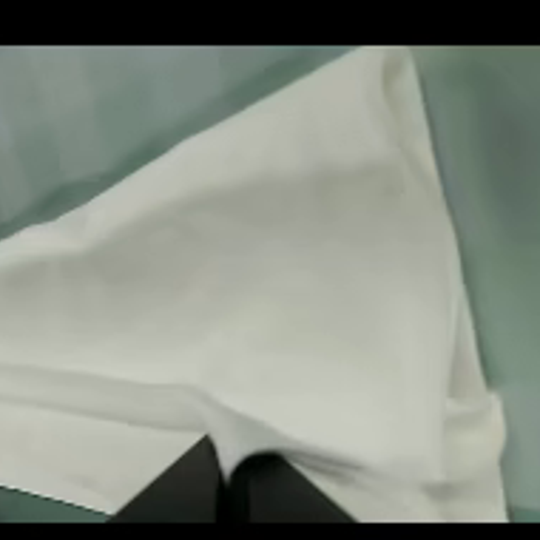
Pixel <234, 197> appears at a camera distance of 24.7 centimetres.
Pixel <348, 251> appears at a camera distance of 22.7 centimetres.
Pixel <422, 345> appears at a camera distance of 21.6 centimetres.
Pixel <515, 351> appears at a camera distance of 19.6 centimetres.
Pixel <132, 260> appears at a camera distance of 29.3 centimetres.
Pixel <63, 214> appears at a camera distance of 33.1 centimetres.
